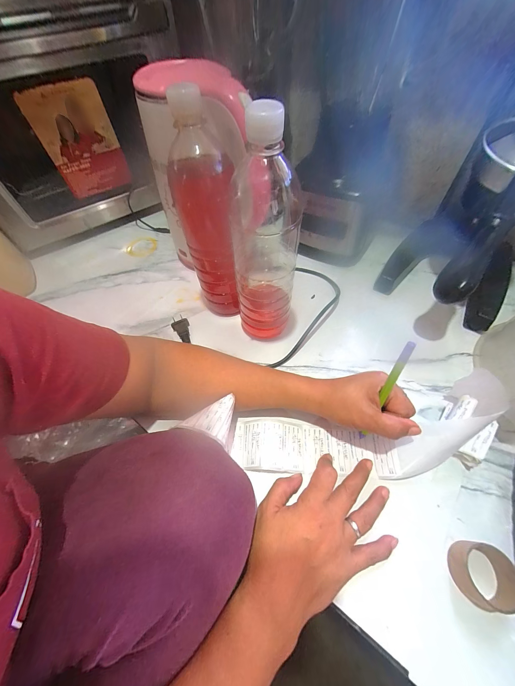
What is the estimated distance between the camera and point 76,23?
1.198 feet

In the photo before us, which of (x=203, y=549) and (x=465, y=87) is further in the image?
(x=465, y=87)

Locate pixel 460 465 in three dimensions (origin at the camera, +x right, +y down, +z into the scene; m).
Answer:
(0.229, 0.138, 0.290)

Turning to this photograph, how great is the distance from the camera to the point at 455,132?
43.8 cm

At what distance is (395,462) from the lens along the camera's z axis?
0.930 feet

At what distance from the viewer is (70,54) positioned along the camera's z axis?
391mm

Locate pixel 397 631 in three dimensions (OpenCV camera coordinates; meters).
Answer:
(0.122, 0.252, 0.224)

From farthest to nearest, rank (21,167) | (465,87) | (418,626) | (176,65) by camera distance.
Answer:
(21,167) → (465,87) → (176,65) → (418,626)

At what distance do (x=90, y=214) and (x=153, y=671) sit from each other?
686 mm

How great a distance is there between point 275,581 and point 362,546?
0.093 metres

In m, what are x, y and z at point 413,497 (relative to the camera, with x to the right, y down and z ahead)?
(0.168, 0.166, 0.275)

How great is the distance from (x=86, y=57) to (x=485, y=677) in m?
0.875

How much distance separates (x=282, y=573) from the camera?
214mm

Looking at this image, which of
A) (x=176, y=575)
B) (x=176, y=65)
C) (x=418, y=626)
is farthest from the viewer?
(x=176, y=65)

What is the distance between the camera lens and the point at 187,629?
0.597 feet

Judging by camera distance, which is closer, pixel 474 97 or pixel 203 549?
pixel 203 549

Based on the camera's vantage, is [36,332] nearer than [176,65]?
Yes

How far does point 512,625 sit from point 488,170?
0.475 metres

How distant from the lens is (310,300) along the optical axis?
44.4cm

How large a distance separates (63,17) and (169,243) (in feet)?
1.047

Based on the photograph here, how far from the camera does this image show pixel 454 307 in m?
0.416

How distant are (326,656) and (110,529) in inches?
35.93

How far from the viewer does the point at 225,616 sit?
20.2 centimetres
